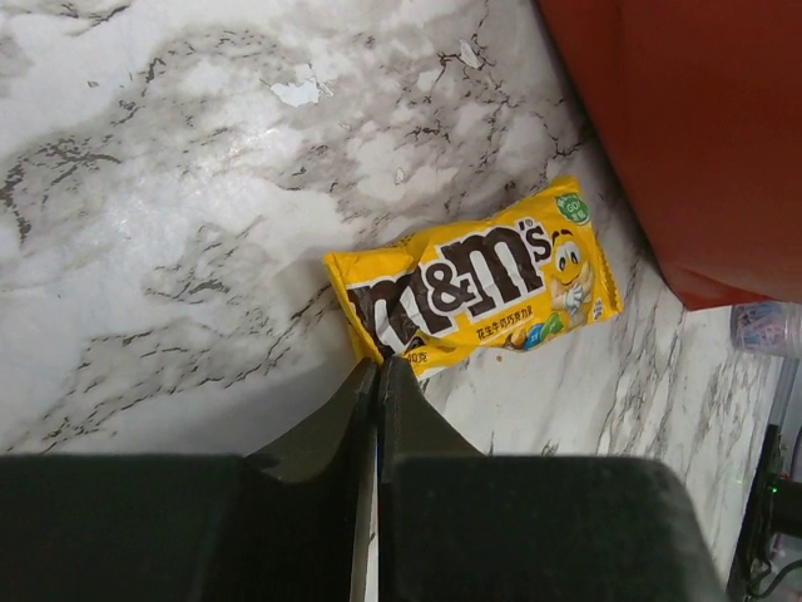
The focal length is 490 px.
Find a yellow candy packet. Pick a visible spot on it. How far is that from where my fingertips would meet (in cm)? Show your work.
Where the fingertips would meet: pixel (381, 368), depth ≈ 14.9 cm
Yellow candy packet: pixel (516, 279), depth ≈ 16.3 cm
Ahead = object depth − fingertip depth = 16.3 − 14.9 = 1.4 cm
Right of the fingertips ≈ 4.4 cm
Down from the fingertips ≈ -2.8 cm
Straight-line distance = √(ahead² + right² + down²) = √(1.4² + 4.4² + (-2.8)²) = 5.4 cm
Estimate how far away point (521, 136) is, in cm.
22.2
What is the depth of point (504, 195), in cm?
21.3
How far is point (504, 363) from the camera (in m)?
0.22
